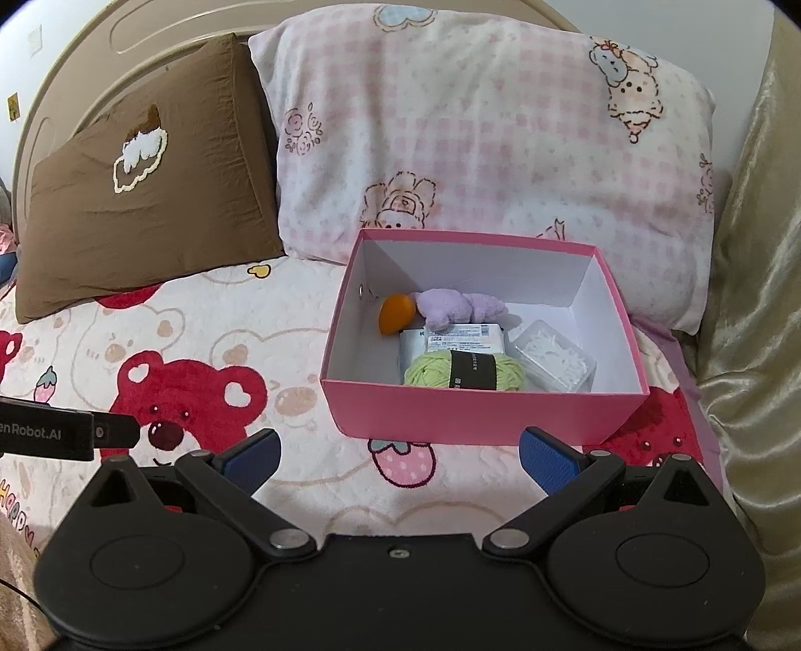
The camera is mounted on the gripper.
For a robot that picked up the brown pillow at x=162, y=191, which way would it carry it to reach the orange teardrop sponge, left or right in the frame?
right
The brown pillow at x=162, y=191 stays put; if you carried the purple plush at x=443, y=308 there, would you move it right or left across the image?
left
In this image, would the pink box at x=560, y=283 be right or left of the orange teardrop sponge?
right
Regarding the picture, is the brown pillow at x=162, y=191 down or up from the orange teardrop sponge?
up
Assuming the purple plush stays put, should the brown pillow at x=162, y=191 be carried down or up in the picture to reach it?
down
Is the orange teardrop sponge slimmer than 2 cm? Answer yes or no.
no
